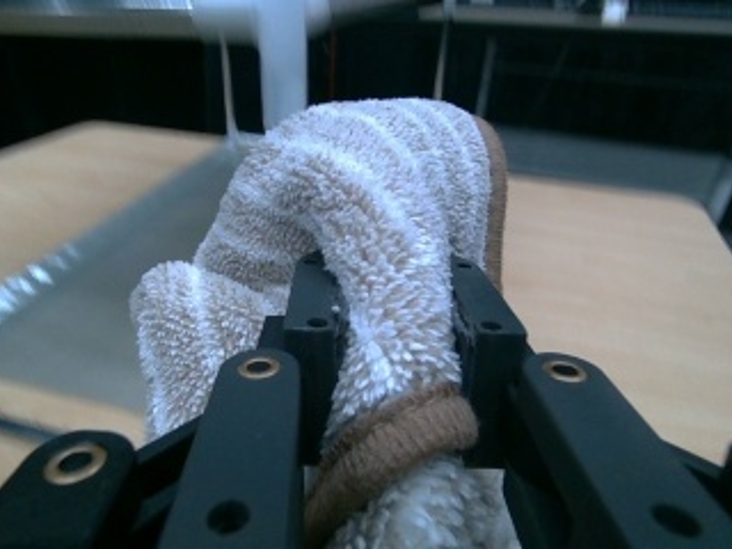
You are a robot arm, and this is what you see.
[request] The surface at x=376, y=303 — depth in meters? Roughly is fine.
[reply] 0.09 m or so.
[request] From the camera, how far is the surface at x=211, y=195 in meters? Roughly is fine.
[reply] 0.51 m from the camera.
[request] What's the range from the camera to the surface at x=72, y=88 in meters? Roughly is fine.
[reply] Estimated at 1.39 m.
